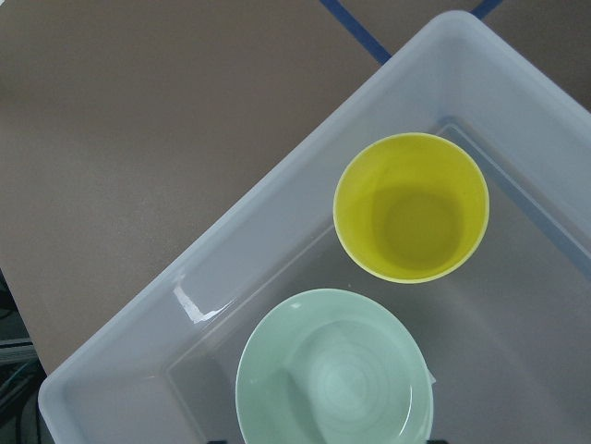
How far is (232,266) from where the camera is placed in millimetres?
291

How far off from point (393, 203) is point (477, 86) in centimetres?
9.0

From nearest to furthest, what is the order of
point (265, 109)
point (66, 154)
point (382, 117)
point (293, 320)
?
point (382, 117) < point (293, 320) < point (265, 109) < point (66, 154)

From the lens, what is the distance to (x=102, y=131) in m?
0.413

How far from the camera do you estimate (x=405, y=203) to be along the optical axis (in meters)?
0.299

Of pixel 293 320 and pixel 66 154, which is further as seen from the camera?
pixel 66 154

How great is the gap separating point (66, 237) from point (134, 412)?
0.625 ft

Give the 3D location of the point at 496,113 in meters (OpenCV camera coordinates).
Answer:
(0.117, -0.065, 0.250)

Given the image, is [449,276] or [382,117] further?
[449,276]

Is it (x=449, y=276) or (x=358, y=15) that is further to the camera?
(x=358, y=15)

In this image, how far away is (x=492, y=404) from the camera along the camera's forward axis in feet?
0.887

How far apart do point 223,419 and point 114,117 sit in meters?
0.289

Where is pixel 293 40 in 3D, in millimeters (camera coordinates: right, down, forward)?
(-2, -153, 357)

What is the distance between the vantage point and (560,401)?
10.17 inches

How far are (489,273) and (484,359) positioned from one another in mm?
55

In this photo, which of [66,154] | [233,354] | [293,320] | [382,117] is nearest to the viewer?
[382,117]

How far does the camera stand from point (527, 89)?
0.669ft

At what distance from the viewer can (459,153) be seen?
0.711 feet

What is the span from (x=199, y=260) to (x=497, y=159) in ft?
0.676

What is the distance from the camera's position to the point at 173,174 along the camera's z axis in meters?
0.379

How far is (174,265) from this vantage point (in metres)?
0.249

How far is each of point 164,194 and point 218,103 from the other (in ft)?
0.305

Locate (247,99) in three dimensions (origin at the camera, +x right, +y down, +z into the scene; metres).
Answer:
(-0.040, -0.105, 0.364)
